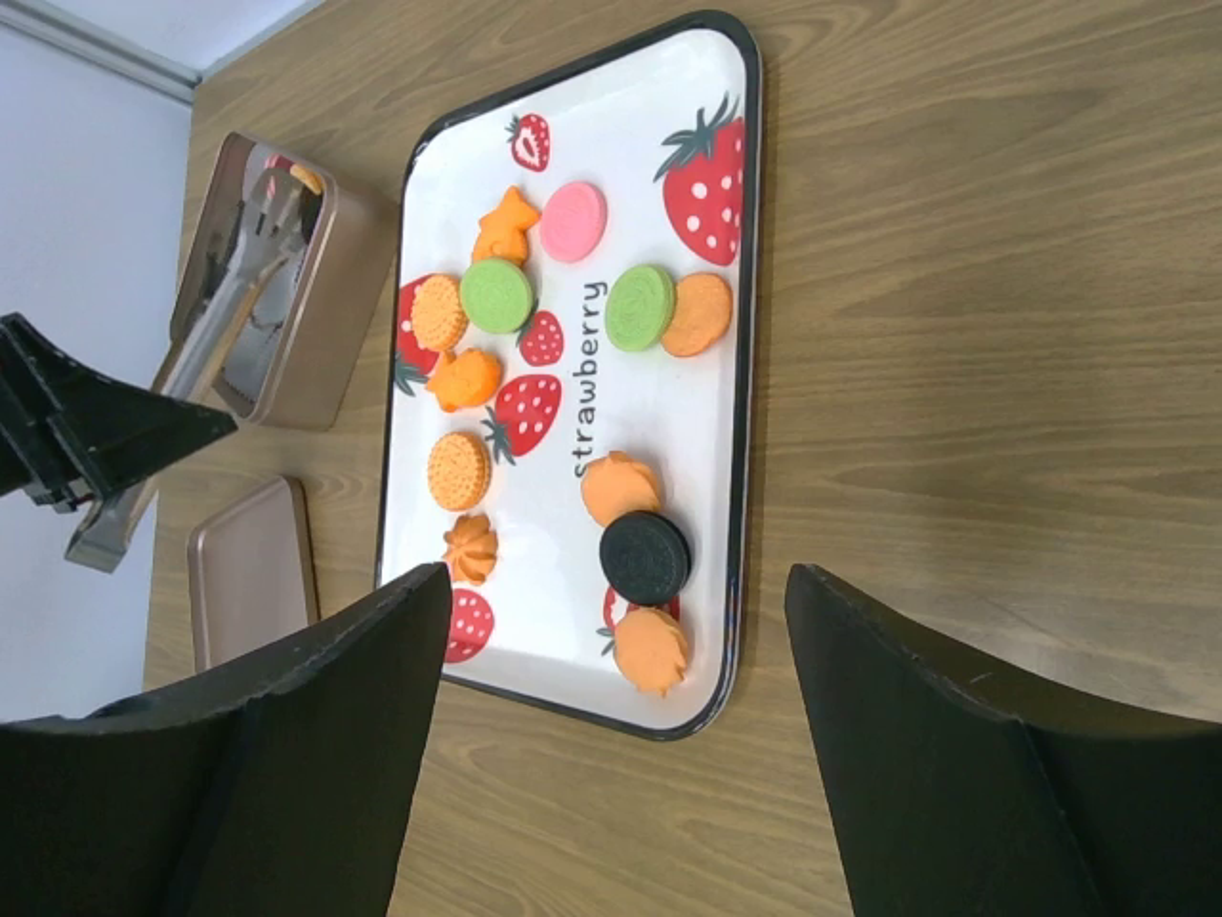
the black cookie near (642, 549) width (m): 0.045
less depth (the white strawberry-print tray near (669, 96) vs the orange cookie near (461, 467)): white strawberry-print tray
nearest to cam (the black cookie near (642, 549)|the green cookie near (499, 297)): black cookie
